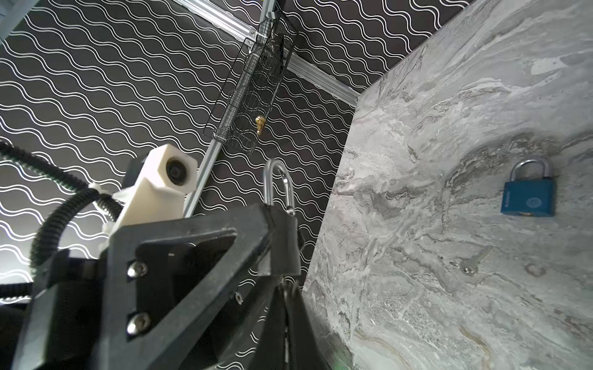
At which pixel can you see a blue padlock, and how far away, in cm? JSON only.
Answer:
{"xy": [527, 198], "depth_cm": 21.5}

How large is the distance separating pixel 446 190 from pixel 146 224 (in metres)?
0.377

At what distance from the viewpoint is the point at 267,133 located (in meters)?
0.699

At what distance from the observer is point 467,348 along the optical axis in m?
0.226

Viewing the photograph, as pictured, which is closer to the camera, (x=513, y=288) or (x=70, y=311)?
(x=70, y=311)

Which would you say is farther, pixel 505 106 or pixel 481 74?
pixel 481 74

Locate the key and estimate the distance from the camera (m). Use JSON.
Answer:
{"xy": [285, 290], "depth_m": 0.087}

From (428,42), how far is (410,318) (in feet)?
1.805

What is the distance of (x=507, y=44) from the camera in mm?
309

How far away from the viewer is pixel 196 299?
82 millimetres

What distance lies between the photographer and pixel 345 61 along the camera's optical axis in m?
0.689

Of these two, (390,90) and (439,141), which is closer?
(439,141)

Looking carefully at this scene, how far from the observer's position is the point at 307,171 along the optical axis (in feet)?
2.392

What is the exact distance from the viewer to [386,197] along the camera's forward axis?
42.5 centimetres

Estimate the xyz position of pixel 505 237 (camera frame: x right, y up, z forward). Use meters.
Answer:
(0.245, -0.060, 0.232)

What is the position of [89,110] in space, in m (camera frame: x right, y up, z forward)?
(-0.517, 0.172, 0.546)

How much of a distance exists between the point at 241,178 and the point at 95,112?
1.353 feet

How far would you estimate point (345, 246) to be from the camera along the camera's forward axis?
49.1cm

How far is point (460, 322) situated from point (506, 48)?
1.204 feet
